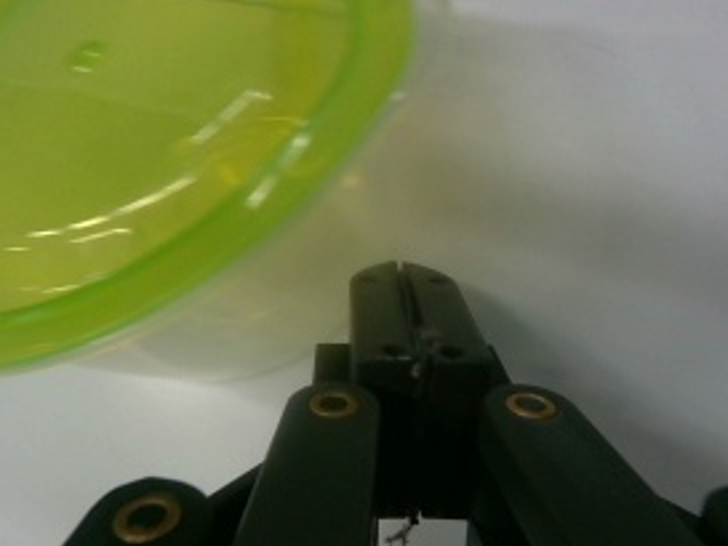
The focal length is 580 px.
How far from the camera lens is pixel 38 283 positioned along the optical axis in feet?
0.482

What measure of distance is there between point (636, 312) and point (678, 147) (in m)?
0.038

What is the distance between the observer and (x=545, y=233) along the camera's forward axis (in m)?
0.120

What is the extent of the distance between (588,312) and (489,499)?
53 mm

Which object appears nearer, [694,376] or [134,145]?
[694,376]

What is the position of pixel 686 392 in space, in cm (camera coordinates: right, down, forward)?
(5.5, 2.1, 10.1)

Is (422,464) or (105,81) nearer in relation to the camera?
(422,464)

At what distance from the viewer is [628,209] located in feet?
0.386

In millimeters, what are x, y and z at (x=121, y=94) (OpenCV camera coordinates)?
(-73, -54, 173)

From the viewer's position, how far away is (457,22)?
0.502 feet

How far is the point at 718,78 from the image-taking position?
12.5 centimetres

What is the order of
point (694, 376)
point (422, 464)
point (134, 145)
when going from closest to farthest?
point (422, 464), point (694, 376), point (134, 145)

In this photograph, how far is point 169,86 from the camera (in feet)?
0.552

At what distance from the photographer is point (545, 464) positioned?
0.198ft

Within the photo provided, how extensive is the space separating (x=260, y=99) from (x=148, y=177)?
0.120 ft

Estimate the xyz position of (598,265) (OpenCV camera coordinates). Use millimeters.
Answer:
(45, -1, 114)

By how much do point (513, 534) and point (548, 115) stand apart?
0.096 meters

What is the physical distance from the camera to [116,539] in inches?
2.06

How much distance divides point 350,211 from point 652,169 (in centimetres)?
6.2

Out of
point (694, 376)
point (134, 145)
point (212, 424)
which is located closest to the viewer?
point (694, 376)

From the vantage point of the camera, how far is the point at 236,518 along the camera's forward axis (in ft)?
0.200

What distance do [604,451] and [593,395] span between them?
0.150 ft

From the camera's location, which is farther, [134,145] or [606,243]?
[134,145]
